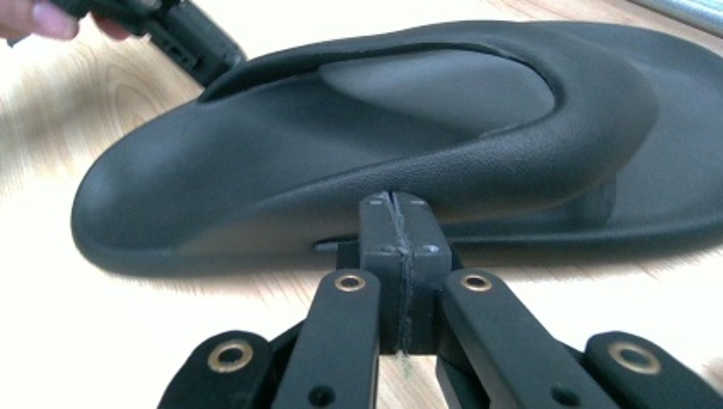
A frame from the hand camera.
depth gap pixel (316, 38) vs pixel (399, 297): 14.6cm
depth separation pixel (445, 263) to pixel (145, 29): 8.7cm
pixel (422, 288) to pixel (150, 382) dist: 13.7cm
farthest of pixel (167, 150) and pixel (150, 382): pixel (167, 150)
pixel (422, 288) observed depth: 7.8cm
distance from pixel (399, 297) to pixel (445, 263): 1.2cm
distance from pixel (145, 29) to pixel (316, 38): 9.5cm
